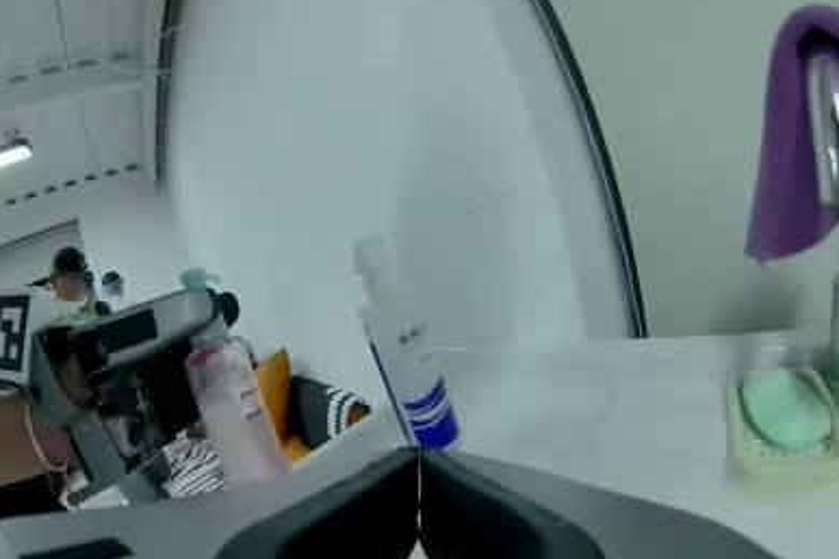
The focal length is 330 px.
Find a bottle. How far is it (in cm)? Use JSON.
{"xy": [399, 339], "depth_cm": 30.4}
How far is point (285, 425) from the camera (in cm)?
105.9
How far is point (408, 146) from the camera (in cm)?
46.0
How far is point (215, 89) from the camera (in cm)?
98.4
